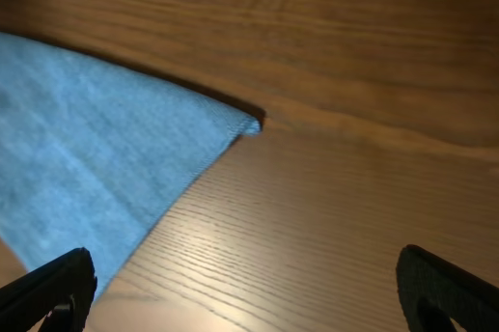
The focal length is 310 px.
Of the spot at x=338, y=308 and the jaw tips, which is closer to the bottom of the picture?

the spot at x=338, y=308

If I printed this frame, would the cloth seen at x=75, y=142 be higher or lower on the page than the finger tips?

higher

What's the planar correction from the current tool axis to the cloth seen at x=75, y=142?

157 mm left / 39 mm down

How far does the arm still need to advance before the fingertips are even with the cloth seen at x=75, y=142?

203 mm

